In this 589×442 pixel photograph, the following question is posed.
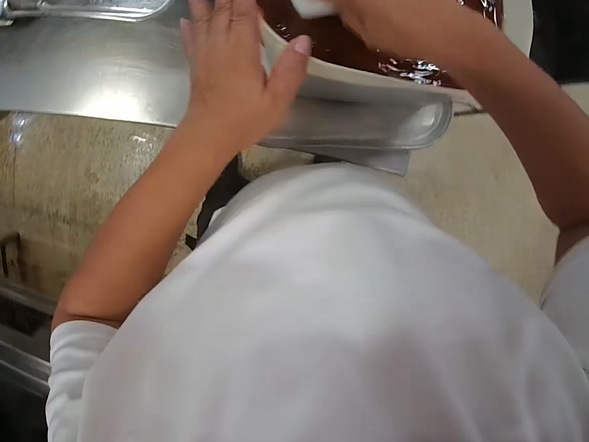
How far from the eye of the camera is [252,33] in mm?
215

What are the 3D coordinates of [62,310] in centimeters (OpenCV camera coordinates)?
(-22.1, 8.7, 23.4)

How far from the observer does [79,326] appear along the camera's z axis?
0.210 metres

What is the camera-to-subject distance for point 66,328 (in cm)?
21.4

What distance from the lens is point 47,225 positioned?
123.4cm

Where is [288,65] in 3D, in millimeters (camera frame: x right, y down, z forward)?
(-4, -120, 223)

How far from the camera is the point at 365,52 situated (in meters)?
0.289

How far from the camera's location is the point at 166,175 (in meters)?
0.252

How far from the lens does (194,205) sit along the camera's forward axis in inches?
10.46

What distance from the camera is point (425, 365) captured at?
0.138 m

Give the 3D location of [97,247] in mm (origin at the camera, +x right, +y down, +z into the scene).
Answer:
(-178, 25, 245)

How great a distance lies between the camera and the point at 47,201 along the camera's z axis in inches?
47.18
